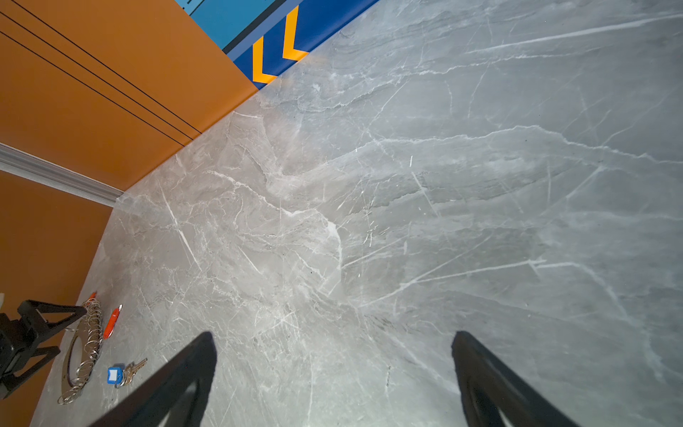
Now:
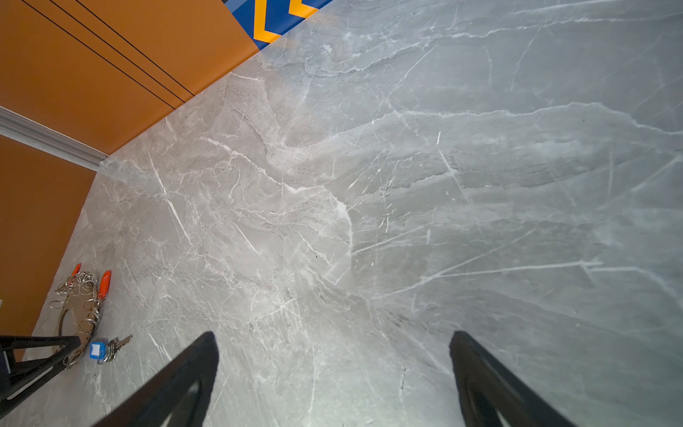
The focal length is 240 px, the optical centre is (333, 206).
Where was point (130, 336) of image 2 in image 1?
[145, 359]
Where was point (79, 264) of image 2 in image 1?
[94, 294]
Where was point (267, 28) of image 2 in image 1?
[264, 71]
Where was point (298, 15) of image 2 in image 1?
[291, 58]
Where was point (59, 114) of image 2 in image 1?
[81, 157]
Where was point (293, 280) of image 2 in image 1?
[291, 295]
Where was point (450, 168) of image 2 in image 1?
[421, 186]
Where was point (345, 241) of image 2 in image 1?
[335, 256]
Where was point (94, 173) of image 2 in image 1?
[111, 209]
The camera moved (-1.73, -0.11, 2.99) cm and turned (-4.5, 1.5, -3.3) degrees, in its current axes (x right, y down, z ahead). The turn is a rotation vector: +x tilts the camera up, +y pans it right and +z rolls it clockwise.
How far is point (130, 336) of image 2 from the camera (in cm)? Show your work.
Same point in image 1: (145, 359)
Lens distortion: small, but non-square pixels can throw off triangulation
Depth by eye ~ 32.7 cm
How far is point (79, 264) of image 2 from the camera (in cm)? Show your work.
Same point in image 1: (94, 294)
Lens distortion: small
Corrected for the turn = (94, 294) rotated by (4.5, -1.5, 3.3) degrees = (83, 261)
Shift in x = 83 - 79 = 4 px, too small to triangulate
Depth by eye ~ 49.5 cm
